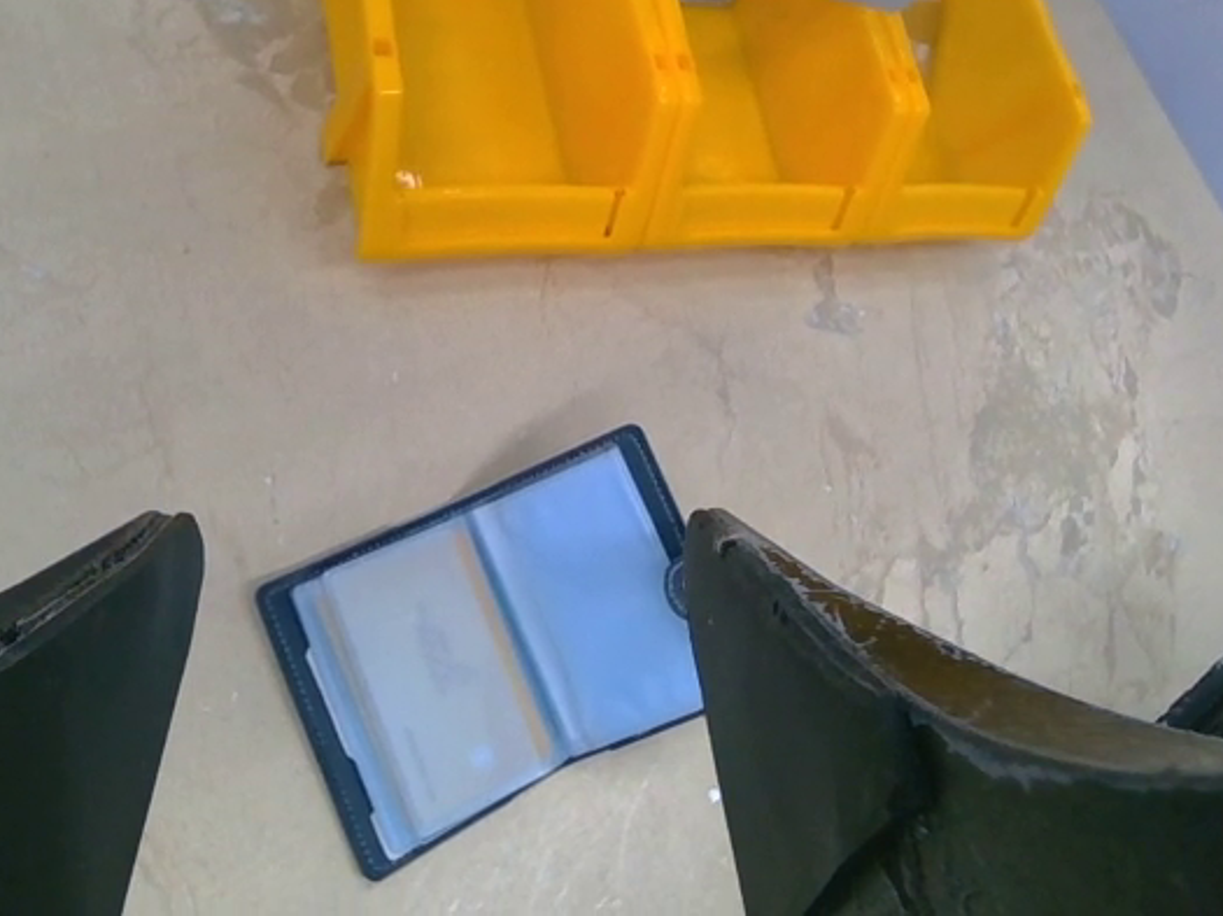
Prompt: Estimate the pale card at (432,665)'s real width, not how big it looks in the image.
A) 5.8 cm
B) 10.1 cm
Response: A

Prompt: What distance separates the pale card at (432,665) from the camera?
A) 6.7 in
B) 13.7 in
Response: B

